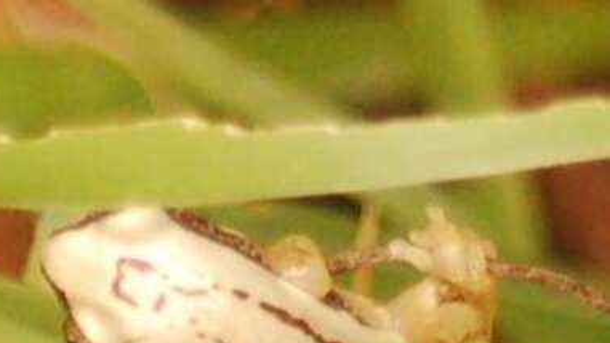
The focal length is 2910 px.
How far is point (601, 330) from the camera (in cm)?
19.0
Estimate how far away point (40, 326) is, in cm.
17.7
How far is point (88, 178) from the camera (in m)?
0.139
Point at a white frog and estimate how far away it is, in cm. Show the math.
Location: (264, 316)
Opposite edges: (53, 287), (489, 335)
Apparent size = √((489 - 53)² + (335 - 287)²) = 439 px
Actual size ≈ 2.3 cm
Distance from the camera = focal length × actual size / apparent size = 2910 × 2.3 / 439 = 15.2 cm
